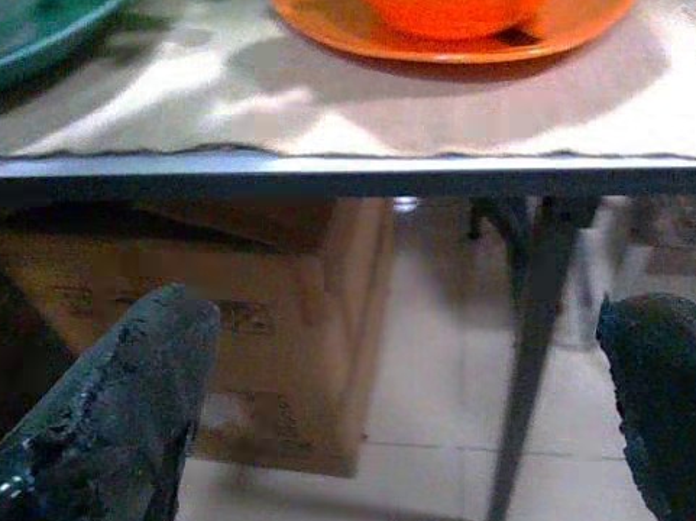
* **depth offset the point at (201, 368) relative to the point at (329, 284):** -46.4 cm
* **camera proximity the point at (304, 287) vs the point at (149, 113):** The point at (149, 113)
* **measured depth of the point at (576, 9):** 30.8 cm
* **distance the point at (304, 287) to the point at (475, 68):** 29.2 cm
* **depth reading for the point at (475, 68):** 29.6 cm
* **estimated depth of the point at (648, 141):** 24.4 cm
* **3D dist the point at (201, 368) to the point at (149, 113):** 24.3 cm
